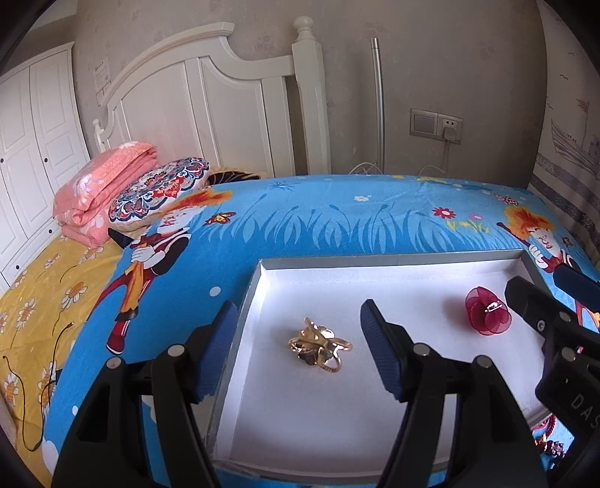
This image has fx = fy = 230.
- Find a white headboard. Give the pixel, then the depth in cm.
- [210, 113], 71.4 cm
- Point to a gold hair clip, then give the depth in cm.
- [320, 344], 15.0 cm
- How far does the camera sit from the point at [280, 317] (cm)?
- About 18.4 cm
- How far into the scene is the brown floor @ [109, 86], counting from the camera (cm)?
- Brown floor not found
